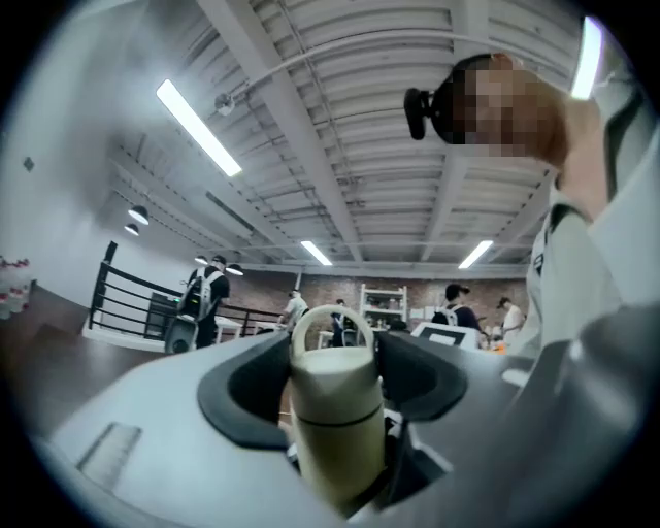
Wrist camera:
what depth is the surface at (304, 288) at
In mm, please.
approximately 4572 millimeters

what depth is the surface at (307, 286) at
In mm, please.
approximately 4570 millimeters

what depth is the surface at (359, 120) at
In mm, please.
approximately 1246 millimeters

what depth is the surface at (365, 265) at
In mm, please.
approximately 4056 millimeters

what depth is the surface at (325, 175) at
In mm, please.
approximately 1805 millimeters

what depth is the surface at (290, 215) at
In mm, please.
approximately 3008 millimeters

